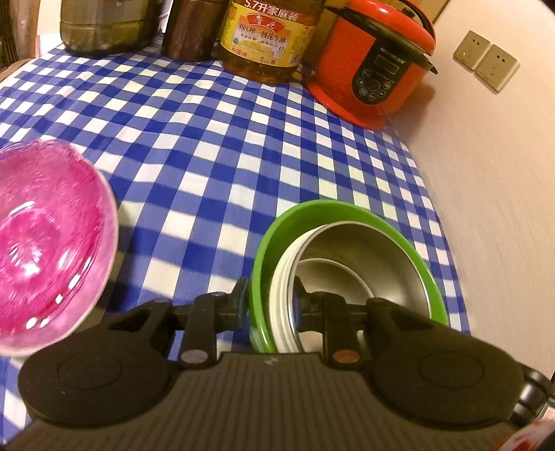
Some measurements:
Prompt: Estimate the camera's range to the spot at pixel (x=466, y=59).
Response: 35.2 centimeters

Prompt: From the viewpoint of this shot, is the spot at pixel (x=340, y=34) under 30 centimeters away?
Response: nope

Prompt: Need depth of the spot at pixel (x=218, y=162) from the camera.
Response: 30.5 centimeters

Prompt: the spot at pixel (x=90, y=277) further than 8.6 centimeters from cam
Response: yep

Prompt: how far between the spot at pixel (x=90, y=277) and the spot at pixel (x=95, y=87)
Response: 33.9 centimeters

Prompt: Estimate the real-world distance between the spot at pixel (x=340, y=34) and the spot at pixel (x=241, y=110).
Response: 24.5 centimeters

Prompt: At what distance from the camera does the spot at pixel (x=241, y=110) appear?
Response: 38.5 centimeters

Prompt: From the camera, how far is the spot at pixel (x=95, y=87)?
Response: 30.9 centimeters

